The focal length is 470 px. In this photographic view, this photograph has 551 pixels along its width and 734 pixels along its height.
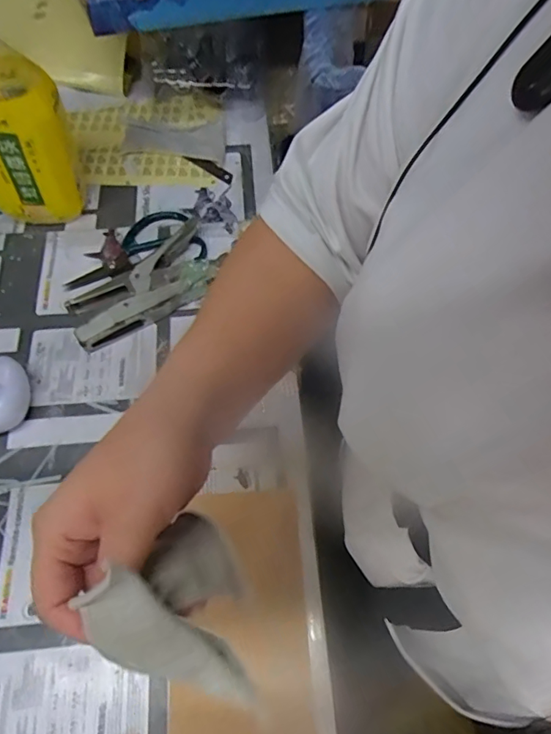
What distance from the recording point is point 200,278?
521mm

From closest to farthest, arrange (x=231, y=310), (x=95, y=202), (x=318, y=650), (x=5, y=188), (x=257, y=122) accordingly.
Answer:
(x=231, y=310) → (x=318, y=650) → (x=5, y=188) → (x=95, y=202) → (x=257, y=122)

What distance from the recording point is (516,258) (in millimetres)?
166

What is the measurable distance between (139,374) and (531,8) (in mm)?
410

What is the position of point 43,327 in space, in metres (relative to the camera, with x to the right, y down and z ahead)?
(-0.248, -0.036, 0.520)

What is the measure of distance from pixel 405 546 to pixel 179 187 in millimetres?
513

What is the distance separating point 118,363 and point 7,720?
0.32 m

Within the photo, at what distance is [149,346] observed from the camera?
1.671 ft

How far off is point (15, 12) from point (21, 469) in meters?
0.61

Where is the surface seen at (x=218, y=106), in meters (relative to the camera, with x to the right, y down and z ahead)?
(-0.075, -0.337, 0.675)

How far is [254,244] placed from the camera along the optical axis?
309 millimetres

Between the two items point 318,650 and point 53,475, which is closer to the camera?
point 318,650

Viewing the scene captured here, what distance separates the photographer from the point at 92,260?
0.56 m

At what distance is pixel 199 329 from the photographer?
0.844 feet

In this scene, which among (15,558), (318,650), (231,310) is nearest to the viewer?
(231,310)

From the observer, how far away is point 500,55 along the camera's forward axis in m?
0.18

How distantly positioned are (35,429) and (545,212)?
454 millimetres

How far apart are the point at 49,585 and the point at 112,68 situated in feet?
2.65

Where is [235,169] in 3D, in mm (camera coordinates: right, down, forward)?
(-50, -243, 638)

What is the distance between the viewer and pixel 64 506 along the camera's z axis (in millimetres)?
195

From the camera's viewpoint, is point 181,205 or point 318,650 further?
point 181,205

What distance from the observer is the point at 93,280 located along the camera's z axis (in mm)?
546

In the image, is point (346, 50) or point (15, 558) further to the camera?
point (346, 50)
